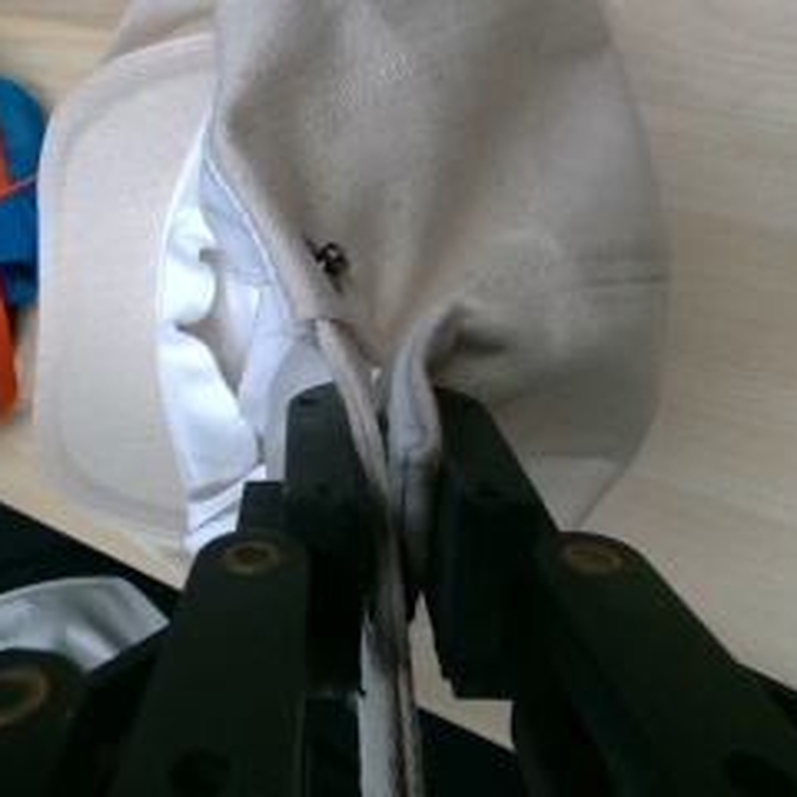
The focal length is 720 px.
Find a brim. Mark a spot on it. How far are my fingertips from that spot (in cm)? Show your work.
Where the fingertips would meet: at (374, 440), depth ≈ 11.2 cm
Brim: at (124, 124), depth ≈ 24.7 cm
Ahead = object depth - fingertip depth = 24.7 - 11.2 = 13.5 cm
Right of the fingertips ≈ -7.5 cm
Down from the fingertips ≈ -10.0 cm
Straight-line distance = √(ahead² + right² + down²) = √(13.5² + (-7.5)² + (-10.0)²) = 18.4 cm
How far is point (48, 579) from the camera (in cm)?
43.0
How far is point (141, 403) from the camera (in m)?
0.285
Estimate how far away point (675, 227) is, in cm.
21.4
